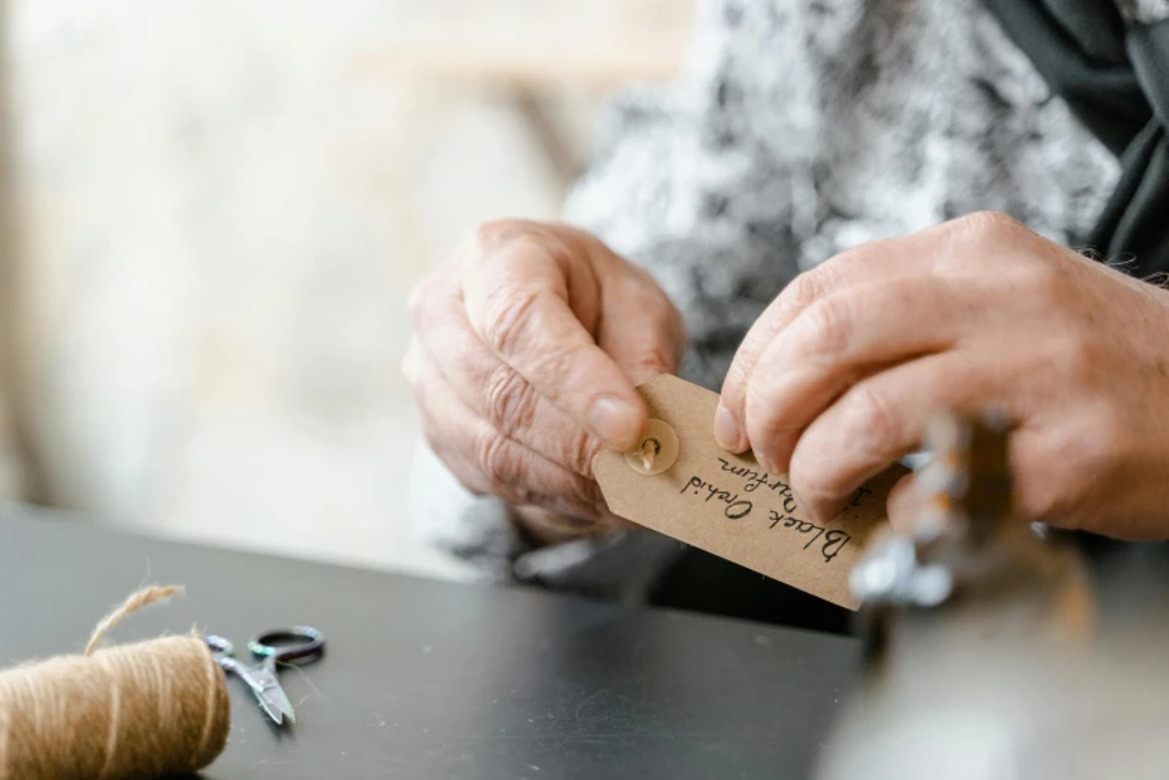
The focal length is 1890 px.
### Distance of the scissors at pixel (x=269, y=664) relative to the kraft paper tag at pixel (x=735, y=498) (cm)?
about 18.1 centimetres

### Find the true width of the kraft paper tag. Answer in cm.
about 3.7 centimetres

